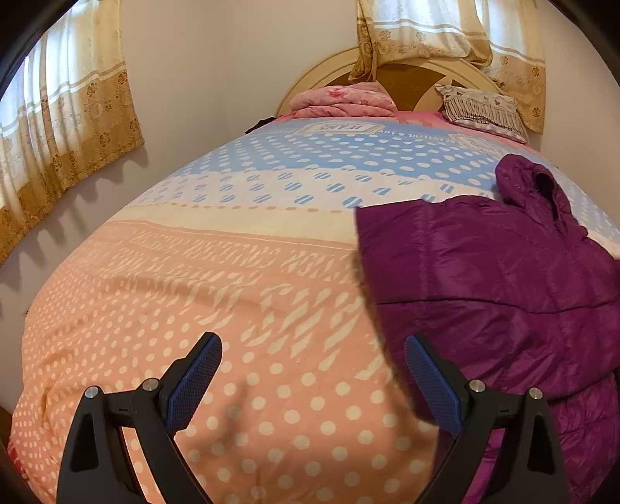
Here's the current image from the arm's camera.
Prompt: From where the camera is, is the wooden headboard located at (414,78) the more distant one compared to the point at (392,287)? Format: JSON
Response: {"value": true}

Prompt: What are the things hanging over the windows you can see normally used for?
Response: Blocking light and giving privacy

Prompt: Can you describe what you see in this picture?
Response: I see a bedroom with a large bed covered by a colourful patterned sheet, a garment lying on it, pillows near the headboard, curtained windows, and my two gripper fingers in the foreground.

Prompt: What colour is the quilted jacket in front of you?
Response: Purple

